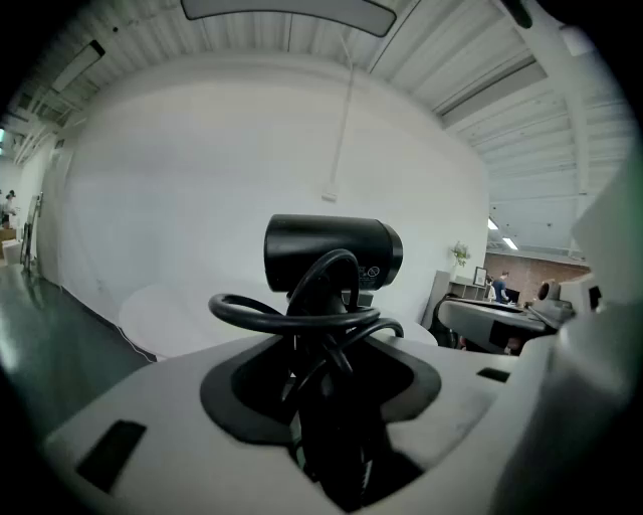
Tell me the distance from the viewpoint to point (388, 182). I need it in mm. 911 mm
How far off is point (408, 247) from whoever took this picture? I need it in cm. 100.7 cm
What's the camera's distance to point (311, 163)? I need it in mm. 785 mm
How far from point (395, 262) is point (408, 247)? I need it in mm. 1048 mm
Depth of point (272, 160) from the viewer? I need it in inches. 28.9 in
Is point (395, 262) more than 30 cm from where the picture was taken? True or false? false
